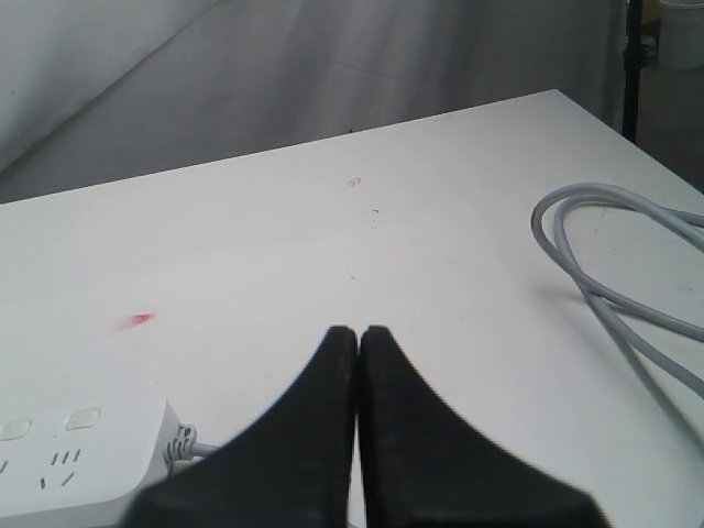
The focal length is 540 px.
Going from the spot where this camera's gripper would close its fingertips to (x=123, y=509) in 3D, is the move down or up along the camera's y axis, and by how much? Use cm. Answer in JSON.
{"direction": "down", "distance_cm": 10.4}

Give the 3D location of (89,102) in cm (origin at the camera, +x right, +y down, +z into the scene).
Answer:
(-41.6, -22.3, 87.1)

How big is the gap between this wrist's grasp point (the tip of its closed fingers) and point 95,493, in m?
0.23

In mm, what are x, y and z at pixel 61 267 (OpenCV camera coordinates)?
(-276, 24, 521)

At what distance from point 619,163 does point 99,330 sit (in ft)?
1.58

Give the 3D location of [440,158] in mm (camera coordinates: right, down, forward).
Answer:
(96, -90, 581)

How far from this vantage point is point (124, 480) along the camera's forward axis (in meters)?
0.28

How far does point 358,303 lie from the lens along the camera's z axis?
1.344 ft

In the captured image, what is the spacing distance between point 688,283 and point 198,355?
1.128 feet

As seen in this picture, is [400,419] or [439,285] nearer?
[400,419]

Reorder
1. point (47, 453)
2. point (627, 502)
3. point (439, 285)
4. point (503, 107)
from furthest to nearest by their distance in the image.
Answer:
point (503, 107) > point (439, 285) > point (47, 453) > point (627, 502)

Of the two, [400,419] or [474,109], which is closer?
[400,419]

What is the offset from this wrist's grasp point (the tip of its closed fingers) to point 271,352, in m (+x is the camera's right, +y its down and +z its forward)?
(-0.058, 0.043, 0.262)

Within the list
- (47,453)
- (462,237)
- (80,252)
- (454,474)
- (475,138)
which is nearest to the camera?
(454,474)

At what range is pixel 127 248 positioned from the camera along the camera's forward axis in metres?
0.53

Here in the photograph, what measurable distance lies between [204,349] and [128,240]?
0.671 feet

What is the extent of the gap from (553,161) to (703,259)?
0.18 meters

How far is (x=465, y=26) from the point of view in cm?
91.1

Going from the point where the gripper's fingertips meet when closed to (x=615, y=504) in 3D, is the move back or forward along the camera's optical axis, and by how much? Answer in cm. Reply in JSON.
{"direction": "forward", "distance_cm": 14.1}

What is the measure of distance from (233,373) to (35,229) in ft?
1.18

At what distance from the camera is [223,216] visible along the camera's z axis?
553 mm

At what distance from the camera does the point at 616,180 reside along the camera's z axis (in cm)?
49.1

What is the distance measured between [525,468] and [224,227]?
0.49 meters

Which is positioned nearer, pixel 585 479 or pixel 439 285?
pixel 585 479

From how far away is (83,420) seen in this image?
1.047 feet

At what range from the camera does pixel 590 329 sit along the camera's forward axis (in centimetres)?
35.3

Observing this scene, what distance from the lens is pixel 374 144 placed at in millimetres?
636
